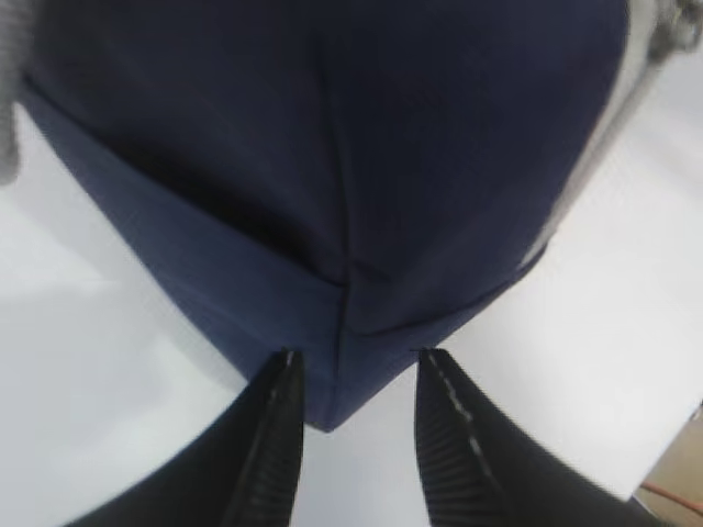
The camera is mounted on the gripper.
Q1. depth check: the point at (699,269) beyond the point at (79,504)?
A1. yes

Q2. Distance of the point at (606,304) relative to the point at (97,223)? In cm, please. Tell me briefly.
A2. Roughly 27.5 cm.

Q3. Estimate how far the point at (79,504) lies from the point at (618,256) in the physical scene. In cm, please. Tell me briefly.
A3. I get 29.7 cm.

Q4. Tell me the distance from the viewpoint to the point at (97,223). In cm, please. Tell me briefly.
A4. That's 28.7 cm.

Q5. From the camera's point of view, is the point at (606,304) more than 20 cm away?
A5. yes

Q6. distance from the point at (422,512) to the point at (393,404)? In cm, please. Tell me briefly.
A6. Close to 4.9 cm.

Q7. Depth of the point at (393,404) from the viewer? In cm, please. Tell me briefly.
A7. 26.7 cm from the camera.

